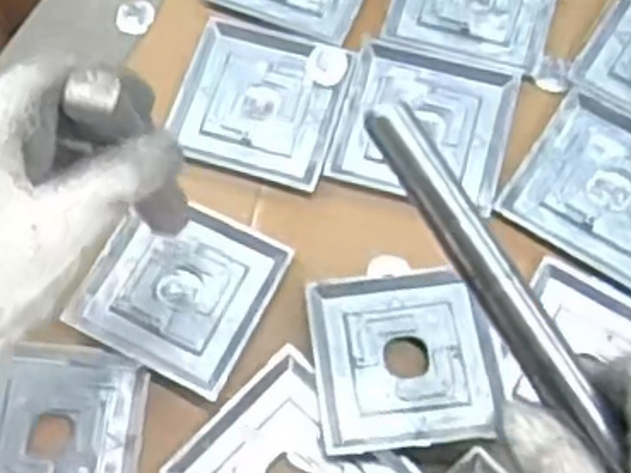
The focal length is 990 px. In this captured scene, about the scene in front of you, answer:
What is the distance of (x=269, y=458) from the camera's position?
1.593 feet

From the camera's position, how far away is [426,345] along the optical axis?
50.1 cm

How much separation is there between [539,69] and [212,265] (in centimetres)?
21.6

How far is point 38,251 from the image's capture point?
0.362 meters

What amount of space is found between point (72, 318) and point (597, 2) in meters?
0.348

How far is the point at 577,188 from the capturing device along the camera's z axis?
53.8cm

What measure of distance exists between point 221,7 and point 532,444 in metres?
0.328

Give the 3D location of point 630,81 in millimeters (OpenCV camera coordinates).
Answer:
(175, -87, 565)

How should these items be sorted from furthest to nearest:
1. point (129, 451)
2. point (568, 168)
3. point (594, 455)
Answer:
point (568, 168)
point (129, 451)
point (594, 455)

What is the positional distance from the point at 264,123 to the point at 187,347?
0.440 ft

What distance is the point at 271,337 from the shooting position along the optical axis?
1.662 feet

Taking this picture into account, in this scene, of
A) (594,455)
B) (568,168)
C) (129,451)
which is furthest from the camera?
(568,168)

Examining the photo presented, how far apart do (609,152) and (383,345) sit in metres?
0.165

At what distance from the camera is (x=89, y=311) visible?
1.650 ft

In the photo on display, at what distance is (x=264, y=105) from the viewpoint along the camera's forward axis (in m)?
0.554

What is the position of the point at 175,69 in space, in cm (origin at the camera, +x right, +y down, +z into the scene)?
(-8.0, -9.6, 55.9)

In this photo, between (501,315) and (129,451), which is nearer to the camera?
(501,315)

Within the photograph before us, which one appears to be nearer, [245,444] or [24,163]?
[24,163]

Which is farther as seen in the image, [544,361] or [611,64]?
[611,64]

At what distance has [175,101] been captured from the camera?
551mm

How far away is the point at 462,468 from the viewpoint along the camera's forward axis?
19.07 inches

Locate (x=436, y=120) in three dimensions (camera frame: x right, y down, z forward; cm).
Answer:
(6.7, -6.4, 55.0)

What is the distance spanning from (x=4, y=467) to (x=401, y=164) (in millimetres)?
255
